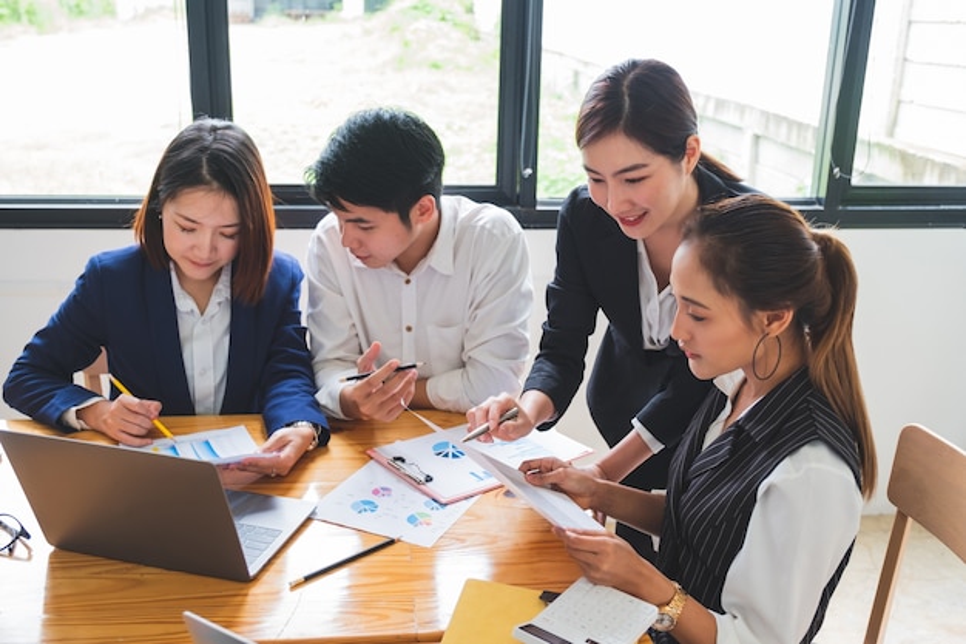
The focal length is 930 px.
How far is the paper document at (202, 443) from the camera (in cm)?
161.3
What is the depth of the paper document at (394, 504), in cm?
142.6
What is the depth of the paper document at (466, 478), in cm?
159.0
